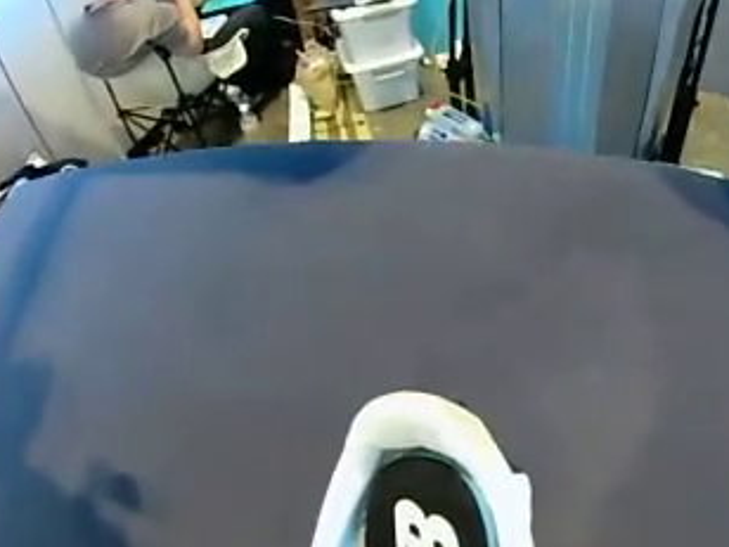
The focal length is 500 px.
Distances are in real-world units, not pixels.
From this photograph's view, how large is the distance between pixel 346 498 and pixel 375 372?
138 millimetres

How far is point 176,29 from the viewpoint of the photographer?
1585 millimetres

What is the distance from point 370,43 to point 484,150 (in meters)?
1.610

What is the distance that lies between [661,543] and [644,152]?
770 millimetres

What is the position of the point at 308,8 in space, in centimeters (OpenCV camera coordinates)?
(-28.5, -107.8, 183.8)

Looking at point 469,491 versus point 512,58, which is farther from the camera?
point 512,58

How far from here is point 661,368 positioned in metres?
0.269

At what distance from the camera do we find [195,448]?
31.4cm

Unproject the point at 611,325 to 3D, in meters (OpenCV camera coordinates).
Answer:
(0.161, 0.031, 0.298)

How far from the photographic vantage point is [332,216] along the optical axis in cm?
42.9

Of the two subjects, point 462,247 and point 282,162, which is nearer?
point 462,247

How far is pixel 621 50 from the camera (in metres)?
0.585

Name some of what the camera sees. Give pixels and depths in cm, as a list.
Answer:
- black insole (429, 543): 17.6 cm

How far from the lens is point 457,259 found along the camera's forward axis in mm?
365

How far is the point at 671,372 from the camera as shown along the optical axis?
0.871 feet

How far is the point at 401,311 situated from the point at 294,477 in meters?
0.133

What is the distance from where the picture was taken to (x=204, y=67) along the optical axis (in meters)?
1.859

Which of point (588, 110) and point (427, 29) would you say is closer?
point (588, 110)
